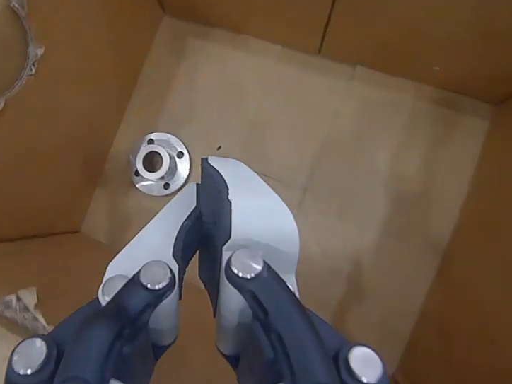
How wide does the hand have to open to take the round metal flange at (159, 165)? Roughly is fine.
0.05 m
